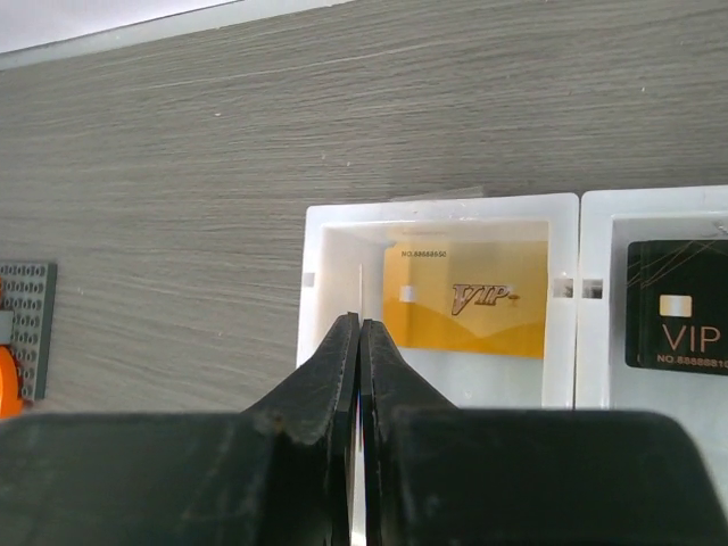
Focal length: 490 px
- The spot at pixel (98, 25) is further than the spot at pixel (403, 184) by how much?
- Around 6.4 inches deeper.
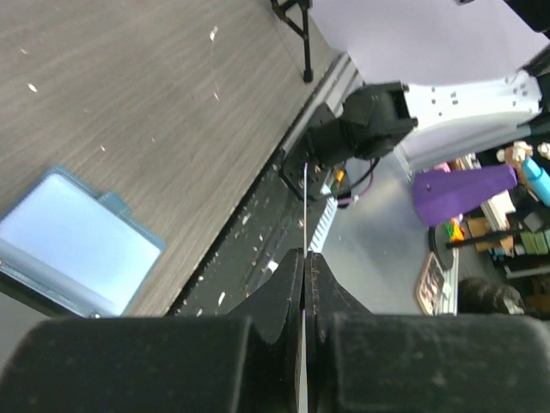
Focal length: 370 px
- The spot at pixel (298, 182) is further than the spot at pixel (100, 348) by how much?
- Around 18.2 inches deeper.
